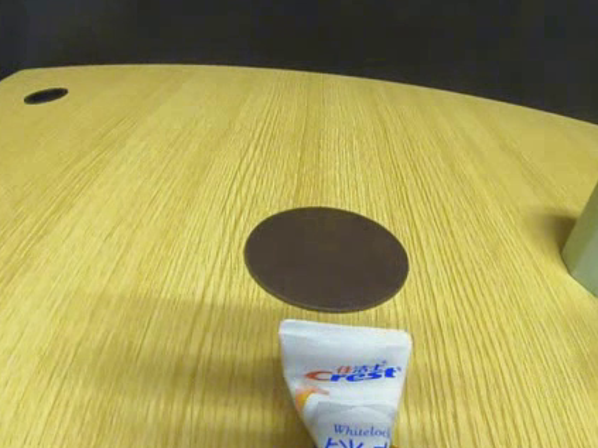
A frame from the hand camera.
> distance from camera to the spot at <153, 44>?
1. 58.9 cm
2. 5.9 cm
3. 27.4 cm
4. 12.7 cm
1.
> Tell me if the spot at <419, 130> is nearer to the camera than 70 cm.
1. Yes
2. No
1.
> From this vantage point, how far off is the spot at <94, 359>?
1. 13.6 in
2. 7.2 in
2.
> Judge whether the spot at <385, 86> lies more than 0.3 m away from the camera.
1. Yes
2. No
1.
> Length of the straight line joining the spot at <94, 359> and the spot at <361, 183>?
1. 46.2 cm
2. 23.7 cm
2.
